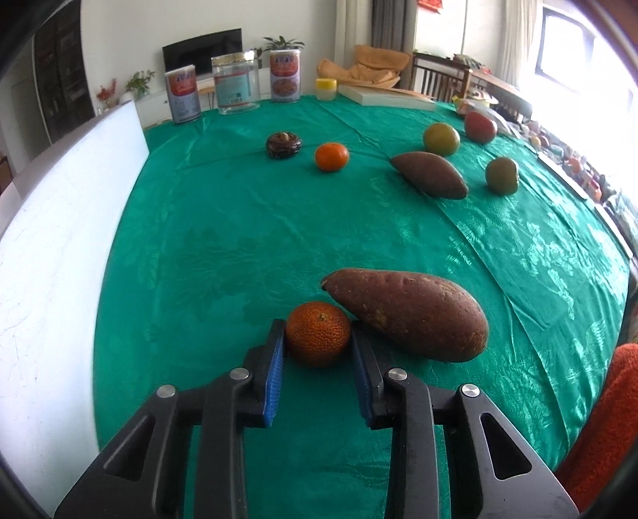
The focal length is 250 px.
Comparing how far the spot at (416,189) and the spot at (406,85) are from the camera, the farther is the spot at (406,85).
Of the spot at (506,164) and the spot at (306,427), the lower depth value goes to the spot at (306,427).
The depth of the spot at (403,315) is 106 millimetres.
